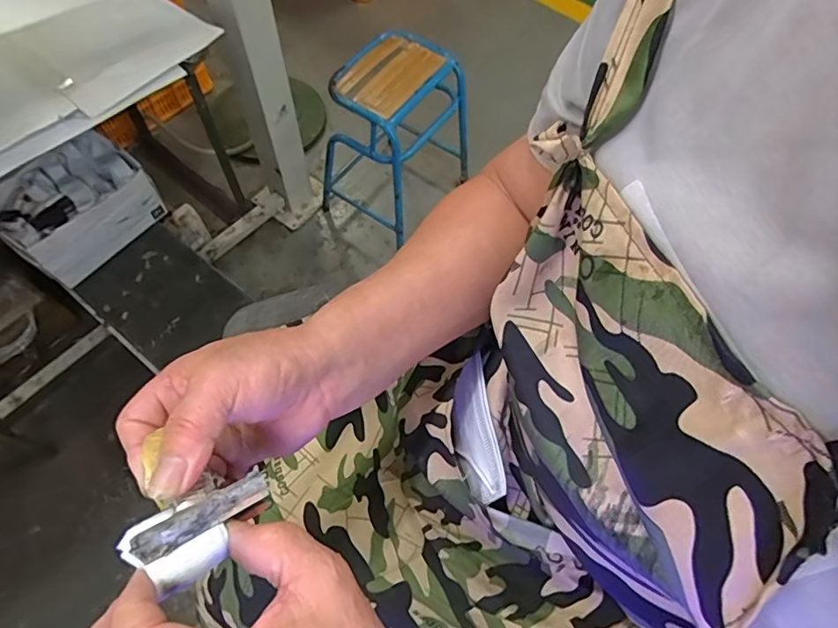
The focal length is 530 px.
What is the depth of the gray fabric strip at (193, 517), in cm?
25.9
